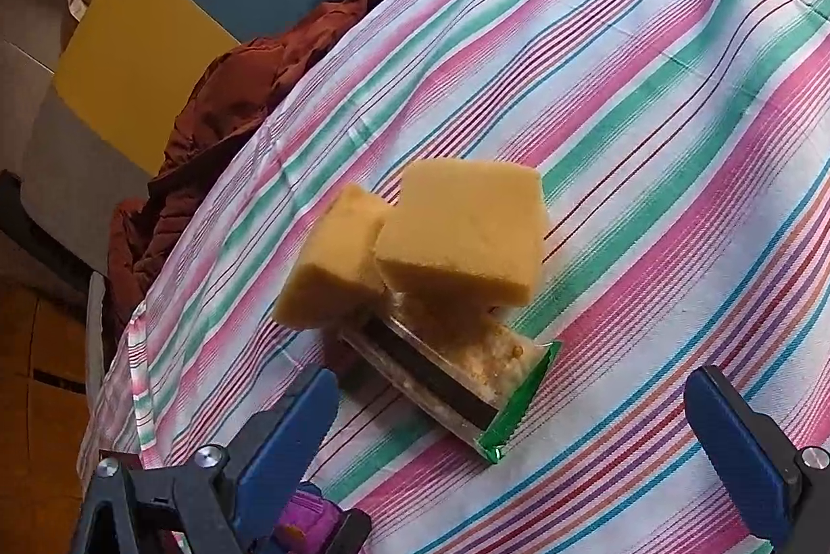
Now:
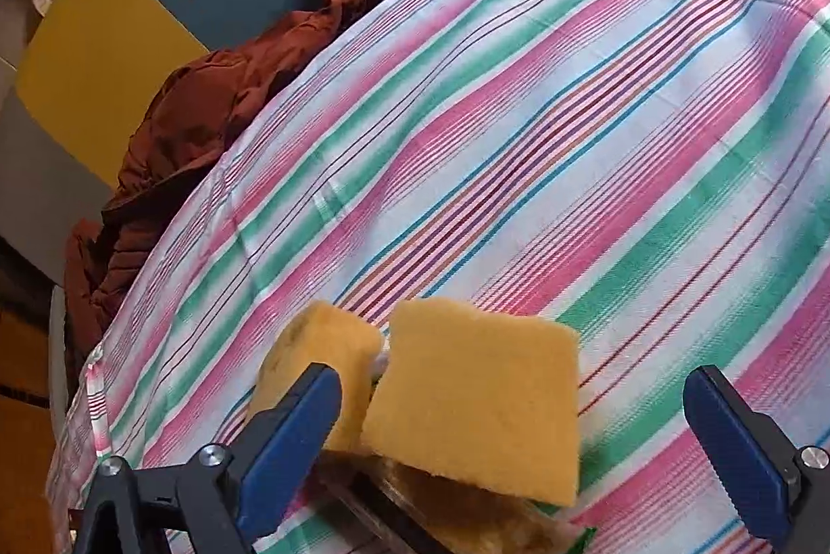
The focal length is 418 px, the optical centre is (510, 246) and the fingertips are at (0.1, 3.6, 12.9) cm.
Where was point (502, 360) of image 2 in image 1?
[478, 191]
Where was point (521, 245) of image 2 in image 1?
[506, 139]
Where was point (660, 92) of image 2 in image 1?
[617, 25]
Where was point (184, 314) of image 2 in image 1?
[230, 244]
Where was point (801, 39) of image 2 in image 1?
out of view
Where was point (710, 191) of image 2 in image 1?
[653, 86]
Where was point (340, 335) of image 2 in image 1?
[361, 213]
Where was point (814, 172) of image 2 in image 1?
[737, 63]
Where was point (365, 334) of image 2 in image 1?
[381, 209]
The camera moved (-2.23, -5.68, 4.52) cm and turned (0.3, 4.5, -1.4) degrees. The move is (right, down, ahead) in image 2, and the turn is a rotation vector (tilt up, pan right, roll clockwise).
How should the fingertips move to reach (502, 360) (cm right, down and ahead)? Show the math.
In image 1: (478, 191)
Lens distortion: small
With the camera's turn undone = (478, 191) rotated by (-0.3, -4.5, 1.4) degrees = (446, 192)
Parallax in y = 192 − 360 = -168 px
Pixels from centre = 192 − 246 = -54 px
Depth = (focal length × move down − pixels from centre × move ahead) / parallax = (418 × (-5.68) − (-54) × 4.52) / (-168) = (-2374.24 − (-244.08)) / (-168) = -2130.16 / (-168) = 12.7 cm
Right of the camera = (x − centre x) × depth / focal length = (502 − 510) × 12.7 / 418 = -0.2 cm
Down from the camera = (y − centre y) × depth / focal length = (360 − 246) × 12.7 / 418 = 3.5 cm
From the fingertips = (right, down, depth) − fingertips = (-0.2, 3.5, 12.7) − (0.1, 3.6, 12.9) = (-0.3, -0.1, -0.2) cm
Between the fingers? yes
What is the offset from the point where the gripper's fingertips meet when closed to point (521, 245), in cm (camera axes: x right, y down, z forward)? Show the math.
In image 1: (506, 139)
Lens distortion: small
With the camera's turn undone = (506, 139) rotated by (-0.3, -4.5, 1.4) degrees = (476, 140)
Parallax in y = 140 − 245 = -105 px
Pixels from centre = 140 − 246 = -106 px
Depth = (focal length × move down − pixels from centre × move ahead) / parallax = (418 × (-5.68) − (-106) × 4.52) / (-105) = (-2374.24 − (-479.12)) / (-105) = -1895.12 / (-105) = 18.0 cm
Right of the camera = (x − centre x) × depth / focal length = (521 − 510) × 18.0 / 418 = 0.5 cm
Down from the camera = (y − centre y) × depth / focal length = (245 − 246) × 18.0 / 418 = 0.0 cm
From the fingertips = (right, down, depth) − fingertips = (0.5, 0.0, 18.0) − (0.1, 3.6, 12.9) = (0.4, -3.6, 5.1) cm
Between the fingers? no
